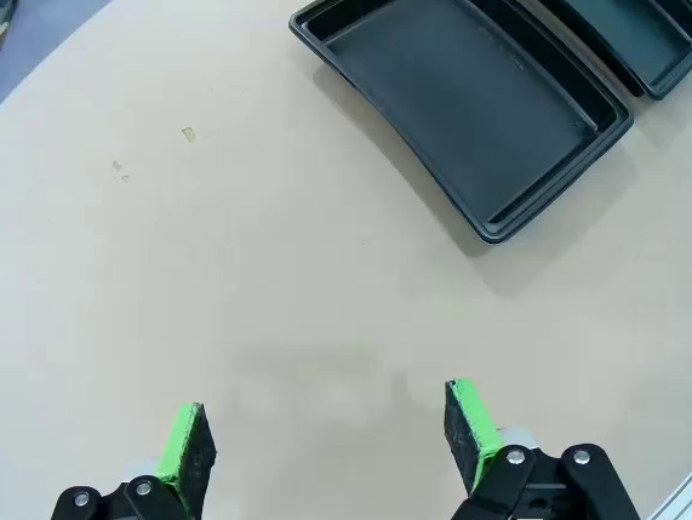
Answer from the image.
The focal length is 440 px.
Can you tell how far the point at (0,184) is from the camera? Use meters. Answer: 0.286
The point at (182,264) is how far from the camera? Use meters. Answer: 0.261
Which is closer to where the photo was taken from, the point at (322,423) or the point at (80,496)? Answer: point at (80,496)
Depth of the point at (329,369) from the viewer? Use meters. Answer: 0.245
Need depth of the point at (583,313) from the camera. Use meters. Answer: 0.239
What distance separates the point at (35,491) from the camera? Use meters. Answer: 0.240
